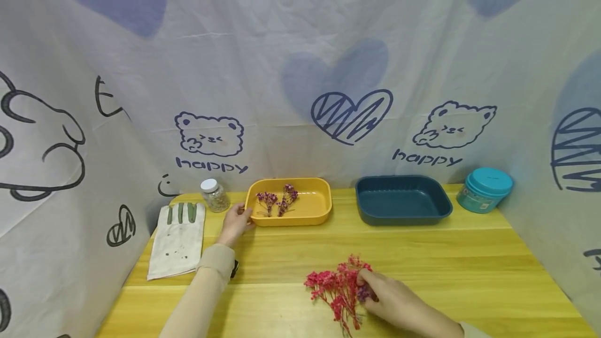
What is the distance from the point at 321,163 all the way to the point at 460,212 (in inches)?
16.97

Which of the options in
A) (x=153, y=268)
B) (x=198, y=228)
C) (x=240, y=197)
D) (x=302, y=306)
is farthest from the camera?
(x=240, y=197)

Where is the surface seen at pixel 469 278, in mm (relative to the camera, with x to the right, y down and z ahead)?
(389, 282, 548)

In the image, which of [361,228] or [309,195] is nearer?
[361,228]

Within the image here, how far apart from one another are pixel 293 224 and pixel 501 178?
22.42 inches

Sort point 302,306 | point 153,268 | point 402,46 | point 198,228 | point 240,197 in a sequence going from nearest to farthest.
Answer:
point 402,46
point 302,306
point 153,268
point 198,228
point 240,197

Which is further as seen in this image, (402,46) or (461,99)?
(461,99)

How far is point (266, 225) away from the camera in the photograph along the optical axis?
2.220 feet

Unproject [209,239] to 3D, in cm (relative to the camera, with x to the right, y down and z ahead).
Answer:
(-26.0, 22.0, 66.3)

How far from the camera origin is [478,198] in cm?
64.5

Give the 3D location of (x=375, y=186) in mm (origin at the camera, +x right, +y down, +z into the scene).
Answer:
(237, 61, 763)

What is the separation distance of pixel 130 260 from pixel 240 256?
0.28 m

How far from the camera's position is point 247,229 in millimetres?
671

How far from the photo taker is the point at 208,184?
67.5 centimetres

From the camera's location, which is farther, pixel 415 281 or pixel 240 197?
pixel 240 197

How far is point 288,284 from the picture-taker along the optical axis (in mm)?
559

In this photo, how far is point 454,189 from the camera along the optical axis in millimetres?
766

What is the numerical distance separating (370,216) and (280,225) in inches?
10.06

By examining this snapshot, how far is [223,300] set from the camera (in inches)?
21.20

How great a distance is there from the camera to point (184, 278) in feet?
1.92

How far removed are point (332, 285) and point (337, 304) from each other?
4.1cm

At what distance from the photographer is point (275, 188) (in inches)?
31.67

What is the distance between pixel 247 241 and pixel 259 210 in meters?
0.11
